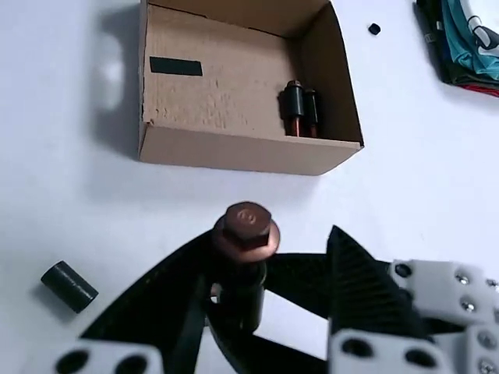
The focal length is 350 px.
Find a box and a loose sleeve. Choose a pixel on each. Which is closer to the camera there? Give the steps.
Box: pixel (227, 86), depth ≈ 36.6 cm
Loose sleeve: pixel (69, 286), depth ≈ 23.1 cm
Comparison: 23.1 < 36.6
Closer to the camera: loose sleeve
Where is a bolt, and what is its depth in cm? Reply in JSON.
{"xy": [247, 226], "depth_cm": 11.0}
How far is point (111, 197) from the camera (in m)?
0.279
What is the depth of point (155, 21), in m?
0.368
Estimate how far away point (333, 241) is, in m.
0.126
